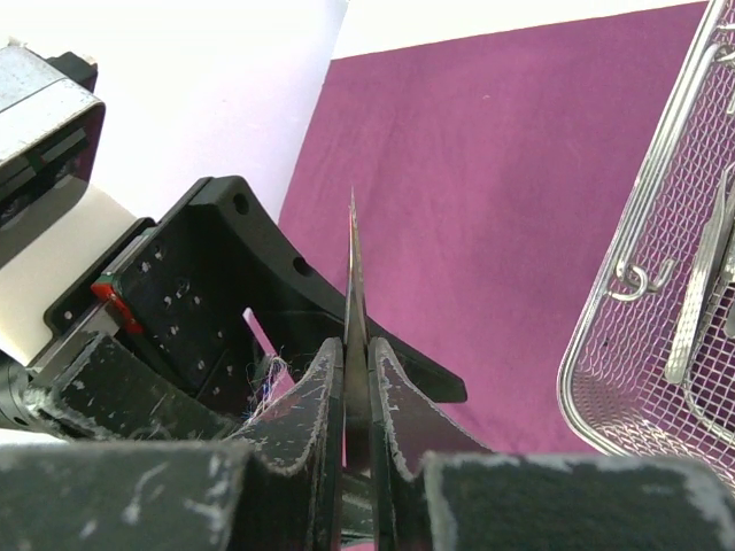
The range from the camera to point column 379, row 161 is 56cm.
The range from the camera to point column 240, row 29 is 71cm.
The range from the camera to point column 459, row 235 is 42cm.
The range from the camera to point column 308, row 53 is 77cm.
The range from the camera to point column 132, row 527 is 3cm.
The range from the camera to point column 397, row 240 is 50cm.
